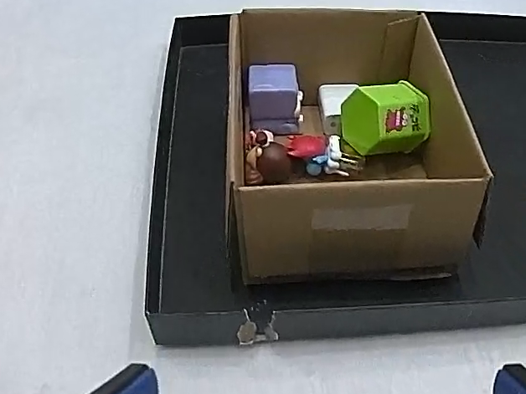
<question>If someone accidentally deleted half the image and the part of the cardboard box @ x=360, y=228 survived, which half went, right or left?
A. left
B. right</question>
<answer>A.</answer>
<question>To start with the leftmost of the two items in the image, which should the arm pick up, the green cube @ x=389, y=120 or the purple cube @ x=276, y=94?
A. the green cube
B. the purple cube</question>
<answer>B.</answer>
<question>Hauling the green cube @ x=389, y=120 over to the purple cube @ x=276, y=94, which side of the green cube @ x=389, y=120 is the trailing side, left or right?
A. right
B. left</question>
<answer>A.</answer>
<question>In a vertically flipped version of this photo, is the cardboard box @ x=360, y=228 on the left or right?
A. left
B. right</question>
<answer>B.</answer>
